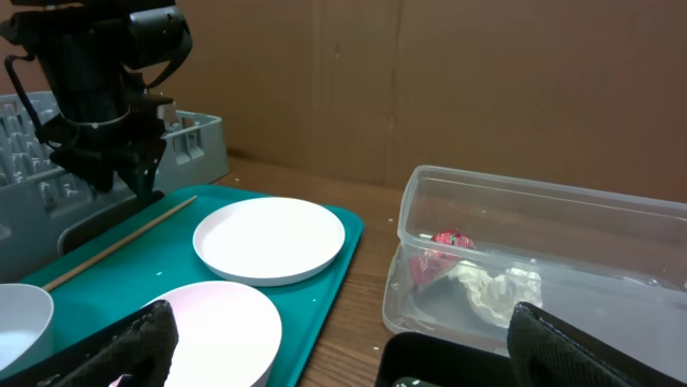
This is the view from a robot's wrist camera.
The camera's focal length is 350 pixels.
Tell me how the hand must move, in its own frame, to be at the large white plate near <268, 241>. Move the gripper 9.4 centimeters to the left, 17.1 centimeters down and 30.7 centimeters forward.
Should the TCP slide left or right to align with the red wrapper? It's right for the red wrapper.
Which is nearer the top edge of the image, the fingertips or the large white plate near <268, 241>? The large white plate near <268, 241> is closer to the top edge than the fingertips.
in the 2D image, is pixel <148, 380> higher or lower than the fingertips In the 2D image, pixel <148, 380> appears lower than the fingertips.
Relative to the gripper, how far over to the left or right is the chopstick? Should be 28.8 centimeters to the left.
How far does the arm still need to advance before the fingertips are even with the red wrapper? That'd be 17.8 centimeters.
